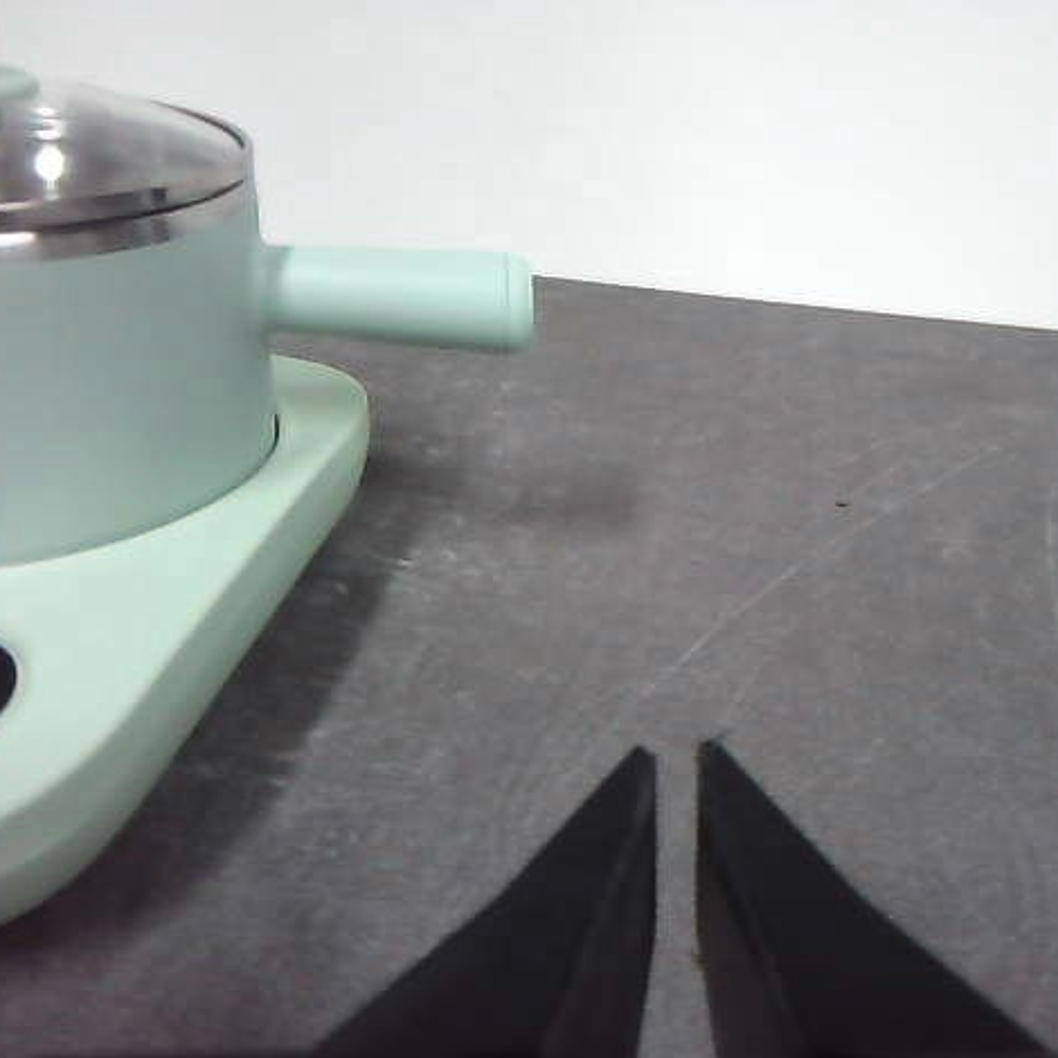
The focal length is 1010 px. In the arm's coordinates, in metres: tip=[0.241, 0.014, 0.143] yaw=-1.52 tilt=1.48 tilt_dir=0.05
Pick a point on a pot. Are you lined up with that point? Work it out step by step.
Pot: at (118, 293)
Going straight down, the gripper lands: below the image
Error right in the image: about -0.142 m
Error up in the image: about 0.159 m
Image right, in the arm's axes = (cos(yaw), sin(yaw)) = (cos(-1.52), sin(-1.52)) = (0.051, -0.999)
Image up, in the arm's axes = (-sin(yaw), cos(yaw)) = (0.999, 0.051)
Move = error right * image right + error up * image up = -0.142 * (0.051, -0.999) + 0.159 * (0.999, 0.051) = (0.152, 0.150) m
Goal = tip + move = (0.241, 0.014) + (0.152, 0.150) = (0.393, 0.164) m
Length of the move = sqrt(0.152^2 + 0.150^2) = 0.214 m
Lined up (within 0.02 m)? 0.214 >= 0.02, so no
